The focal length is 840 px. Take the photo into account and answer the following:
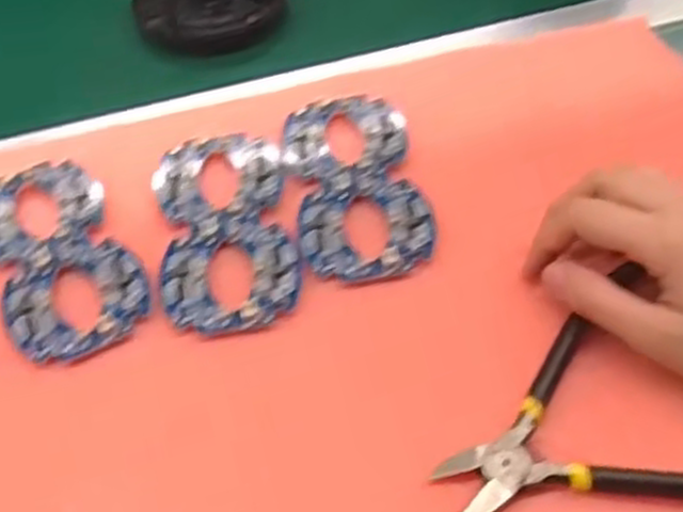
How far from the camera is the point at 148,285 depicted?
0.400 metres

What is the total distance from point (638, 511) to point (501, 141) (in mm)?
225

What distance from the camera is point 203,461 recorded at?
348 millimetres

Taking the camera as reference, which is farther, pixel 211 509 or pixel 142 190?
pixel 142 190

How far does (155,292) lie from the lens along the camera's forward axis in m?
0.399

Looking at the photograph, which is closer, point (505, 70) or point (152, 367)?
point (152, 367)

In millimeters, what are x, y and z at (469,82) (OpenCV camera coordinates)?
(75, -101, 496)

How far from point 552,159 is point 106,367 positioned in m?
0.261

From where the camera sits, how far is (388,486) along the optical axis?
13.23 inches

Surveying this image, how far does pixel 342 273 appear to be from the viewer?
40.3cm

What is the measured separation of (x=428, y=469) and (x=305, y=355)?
0.252ft

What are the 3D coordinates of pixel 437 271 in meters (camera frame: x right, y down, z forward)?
(0.046, 0.008, 0.411)

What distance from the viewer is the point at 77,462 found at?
34.8 cm

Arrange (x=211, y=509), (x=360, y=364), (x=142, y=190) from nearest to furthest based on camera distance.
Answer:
(x=211, y=509), (x=360, y=364), (x=142, y=190)

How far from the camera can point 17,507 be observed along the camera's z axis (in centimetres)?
33.5

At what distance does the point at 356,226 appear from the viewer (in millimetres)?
419

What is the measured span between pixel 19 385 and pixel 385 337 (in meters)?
0.164

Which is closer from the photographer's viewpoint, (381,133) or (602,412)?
(602,412)

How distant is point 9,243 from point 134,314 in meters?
0.083

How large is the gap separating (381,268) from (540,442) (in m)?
0.109

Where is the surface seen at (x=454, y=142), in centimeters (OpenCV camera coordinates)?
(6.4, -6.4, 47.9)

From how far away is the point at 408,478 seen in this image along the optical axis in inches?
13.28

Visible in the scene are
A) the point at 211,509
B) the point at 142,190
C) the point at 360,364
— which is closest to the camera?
the point at 211,509
